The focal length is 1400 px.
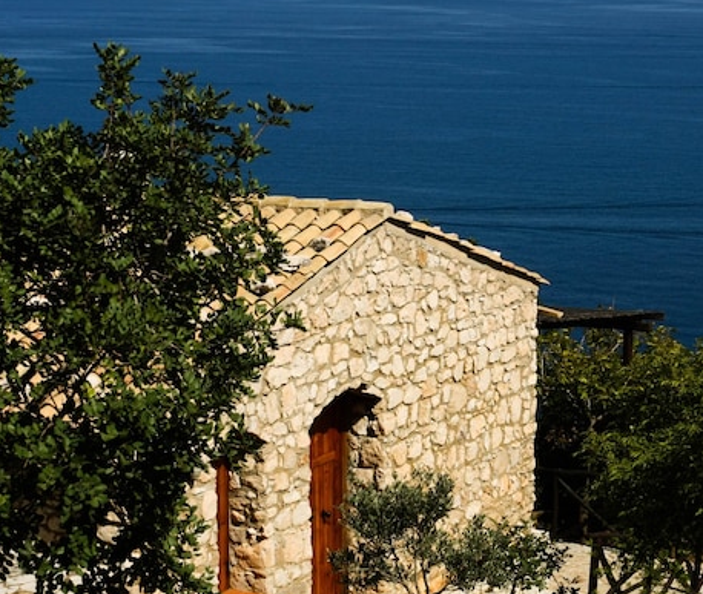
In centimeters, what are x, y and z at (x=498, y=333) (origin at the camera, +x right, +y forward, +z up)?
(163, 1565, -41)

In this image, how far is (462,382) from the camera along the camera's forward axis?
15.1 metres

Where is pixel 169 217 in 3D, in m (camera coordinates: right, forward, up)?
(-0.85, 6.54, 0.37)

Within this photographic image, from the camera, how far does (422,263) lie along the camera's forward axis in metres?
14.0

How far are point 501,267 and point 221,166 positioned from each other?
8.98m

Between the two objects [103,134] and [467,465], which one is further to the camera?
[467,465]

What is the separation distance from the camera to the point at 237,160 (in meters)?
6.87

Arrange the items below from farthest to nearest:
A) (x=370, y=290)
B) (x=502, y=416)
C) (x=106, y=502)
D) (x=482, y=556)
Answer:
(x=502, y=416)
(x=370, y=290)
(x=482, y=556)
(x=106, y=502)

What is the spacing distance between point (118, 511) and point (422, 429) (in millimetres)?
8296

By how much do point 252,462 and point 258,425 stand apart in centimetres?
37

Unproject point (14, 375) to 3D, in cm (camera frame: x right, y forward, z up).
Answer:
(-151, 622, -35)

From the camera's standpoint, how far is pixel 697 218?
253 feet

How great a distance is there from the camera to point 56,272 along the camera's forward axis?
21.9 ft

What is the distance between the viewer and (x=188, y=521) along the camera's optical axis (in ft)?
21.4

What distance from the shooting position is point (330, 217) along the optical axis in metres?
13.3

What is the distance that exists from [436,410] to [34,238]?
880 cm

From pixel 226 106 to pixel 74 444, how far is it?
6.24 ft

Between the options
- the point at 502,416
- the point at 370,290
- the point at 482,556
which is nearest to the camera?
the point at 482,556

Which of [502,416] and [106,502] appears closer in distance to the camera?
[106,502]

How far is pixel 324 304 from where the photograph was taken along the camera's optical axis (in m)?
12.6

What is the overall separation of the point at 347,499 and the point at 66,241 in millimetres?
7245

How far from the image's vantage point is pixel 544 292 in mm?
57679

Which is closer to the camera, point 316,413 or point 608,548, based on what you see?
point 316,413
